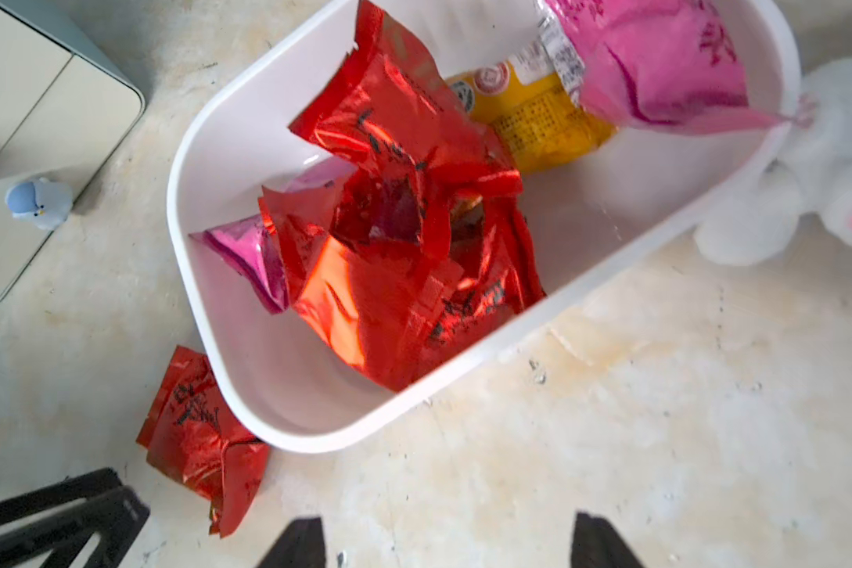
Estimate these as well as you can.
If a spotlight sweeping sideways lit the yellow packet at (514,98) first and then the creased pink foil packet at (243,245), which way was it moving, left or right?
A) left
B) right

A

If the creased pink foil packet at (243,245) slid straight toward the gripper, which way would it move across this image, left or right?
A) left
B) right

B

